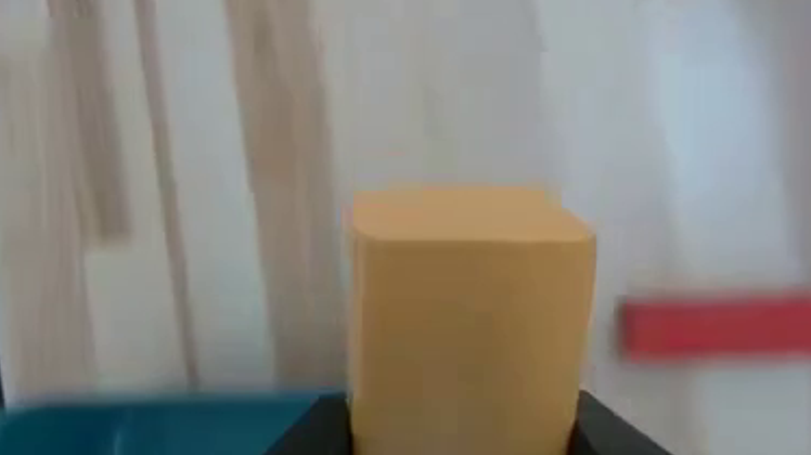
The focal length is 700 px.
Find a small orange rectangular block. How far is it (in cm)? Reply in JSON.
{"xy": [467, 382], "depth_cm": 9.3}
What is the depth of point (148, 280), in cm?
33.8
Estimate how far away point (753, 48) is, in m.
0.278
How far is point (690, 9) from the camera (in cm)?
28.1
